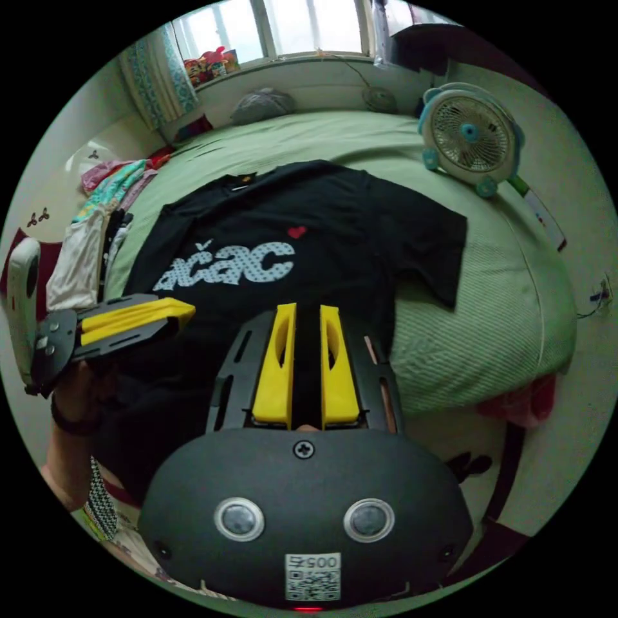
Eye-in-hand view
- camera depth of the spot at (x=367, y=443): 4.6 cm.
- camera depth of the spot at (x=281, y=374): 7.4 cm.
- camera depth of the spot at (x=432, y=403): 19.8 cm.
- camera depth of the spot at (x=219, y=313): 24.0 cm.
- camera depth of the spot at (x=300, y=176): 30.8 cm.
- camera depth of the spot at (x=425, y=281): 21.5 cm.
